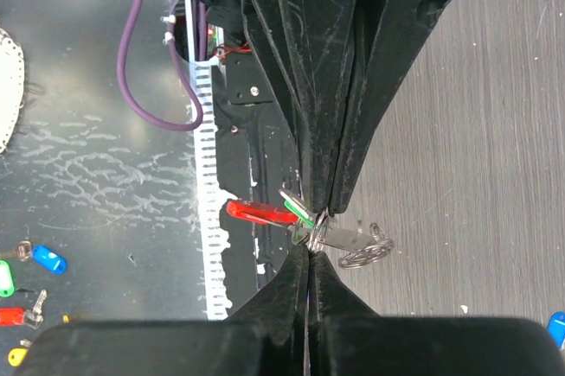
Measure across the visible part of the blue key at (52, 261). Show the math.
Actual size ≈ 5.0 cm
Edge pixels: (33, 249), (65, 270)
Apparent size = √((65 - 33)² + (270 - 249)²) = 38 px
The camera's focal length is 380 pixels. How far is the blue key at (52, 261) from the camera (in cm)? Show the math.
Depth = focal length × actual size / apparent size = 380 × 5.0 / 38 = 50.0 cm
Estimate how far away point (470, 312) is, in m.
0.453
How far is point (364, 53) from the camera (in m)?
0.099
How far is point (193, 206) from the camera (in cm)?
46.7
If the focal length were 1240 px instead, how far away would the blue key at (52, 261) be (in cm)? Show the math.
Depth = focal length × actual size / apparent size = 1240 × 5.0 / 38 = 163.2 cm
